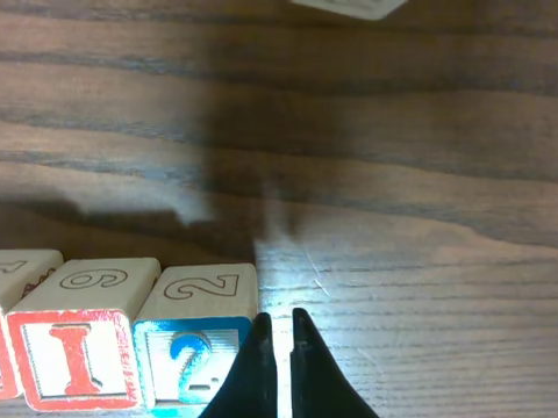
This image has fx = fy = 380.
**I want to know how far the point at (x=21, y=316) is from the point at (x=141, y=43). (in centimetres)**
7.6 cm

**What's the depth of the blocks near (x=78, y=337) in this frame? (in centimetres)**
9.0 cm

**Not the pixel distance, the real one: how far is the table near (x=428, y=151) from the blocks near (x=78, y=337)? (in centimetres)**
10.6 cm

